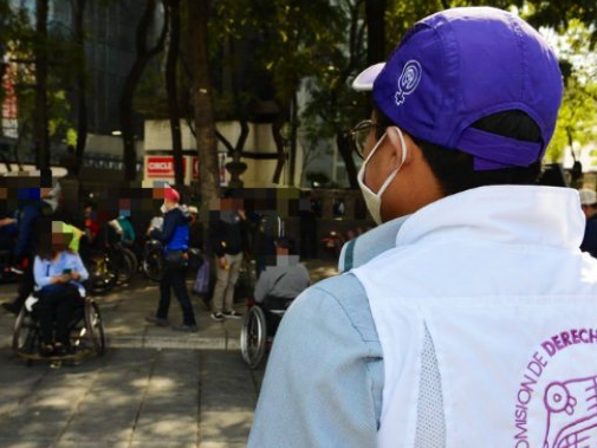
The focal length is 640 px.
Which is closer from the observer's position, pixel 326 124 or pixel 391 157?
pixel 391 157

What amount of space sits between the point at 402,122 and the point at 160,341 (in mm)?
6957

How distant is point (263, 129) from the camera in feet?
67.8

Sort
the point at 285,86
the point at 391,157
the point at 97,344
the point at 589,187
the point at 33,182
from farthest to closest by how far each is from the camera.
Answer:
the point at 589,187
the point at 285,86
the point at 33,182
the point at 97,344
the point at 391,157

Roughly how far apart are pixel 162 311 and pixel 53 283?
1913 millimetres

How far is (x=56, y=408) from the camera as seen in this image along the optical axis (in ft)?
17.5

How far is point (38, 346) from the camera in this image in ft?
21.9

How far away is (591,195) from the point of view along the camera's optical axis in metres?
7.26

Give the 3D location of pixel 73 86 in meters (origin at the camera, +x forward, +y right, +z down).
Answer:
(19.96, -7.08, -4.33)

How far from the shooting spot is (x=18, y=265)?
32.1 ft

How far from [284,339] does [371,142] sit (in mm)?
422

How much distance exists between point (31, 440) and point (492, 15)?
4.66 metres

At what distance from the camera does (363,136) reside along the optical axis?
4.30 ft

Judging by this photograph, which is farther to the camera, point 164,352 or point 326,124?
point 326,124

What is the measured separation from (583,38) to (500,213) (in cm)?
1857

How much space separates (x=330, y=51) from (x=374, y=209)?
1950cm

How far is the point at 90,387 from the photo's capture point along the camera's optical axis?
594 centimetres

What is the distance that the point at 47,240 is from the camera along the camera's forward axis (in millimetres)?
6579

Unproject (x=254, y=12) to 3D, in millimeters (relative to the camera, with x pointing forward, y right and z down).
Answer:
(12325, -840, -4032)

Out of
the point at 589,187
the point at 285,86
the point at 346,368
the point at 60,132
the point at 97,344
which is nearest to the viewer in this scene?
the point at 346,368

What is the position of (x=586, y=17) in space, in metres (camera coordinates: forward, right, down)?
(10.23, 4.39, -3.15)

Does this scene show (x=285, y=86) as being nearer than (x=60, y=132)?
Yes

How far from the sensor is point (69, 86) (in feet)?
60.3
